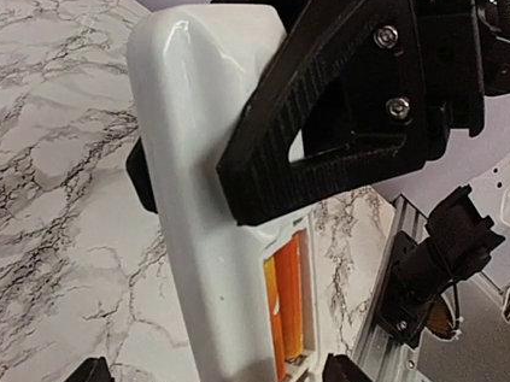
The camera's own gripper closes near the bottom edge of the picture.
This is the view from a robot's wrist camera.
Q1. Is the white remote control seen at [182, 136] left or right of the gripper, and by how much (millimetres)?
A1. left by 7 mm

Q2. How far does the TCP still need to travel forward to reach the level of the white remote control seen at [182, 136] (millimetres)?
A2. 11 mm

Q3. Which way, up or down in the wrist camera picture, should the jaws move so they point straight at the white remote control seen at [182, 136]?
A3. up

